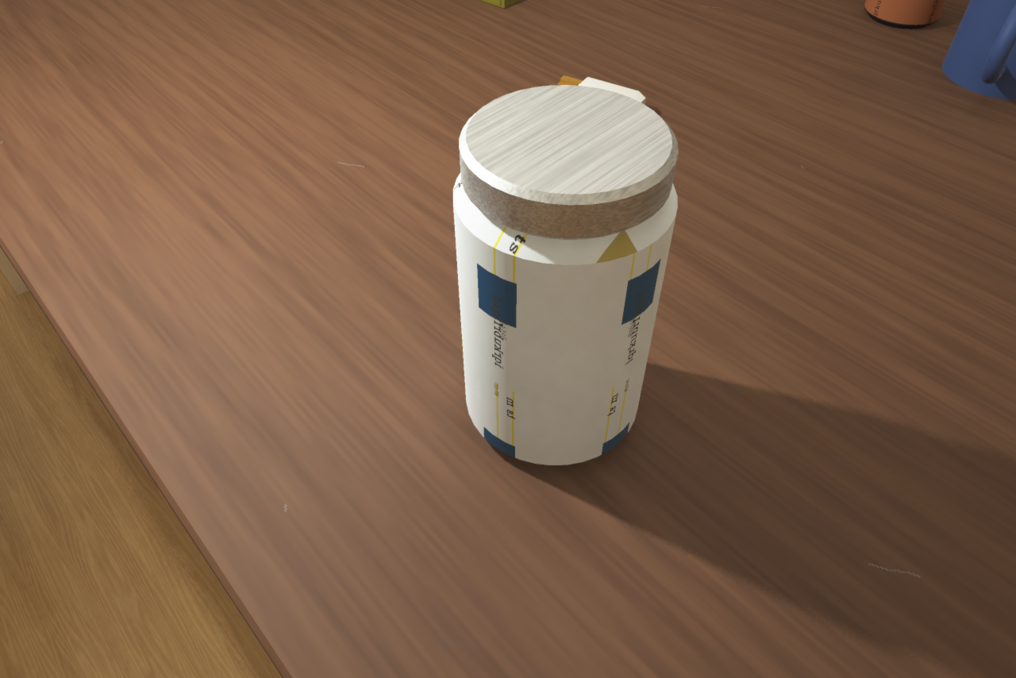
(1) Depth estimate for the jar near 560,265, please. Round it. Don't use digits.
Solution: Twenty centimetres.
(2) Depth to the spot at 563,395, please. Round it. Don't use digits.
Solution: Twenty-four centimetres.
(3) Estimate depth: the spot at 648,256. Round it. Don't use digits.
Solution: Twenty-one centimetres.
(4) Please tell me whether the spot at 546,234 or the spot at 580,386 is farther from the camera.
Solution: The spot at 580,386.
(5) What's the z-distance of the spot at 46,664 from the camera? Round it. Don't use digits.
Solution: One hundred centimetres.
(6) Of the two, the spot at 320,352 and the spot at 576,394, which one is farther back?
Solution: The spot at 320,352.
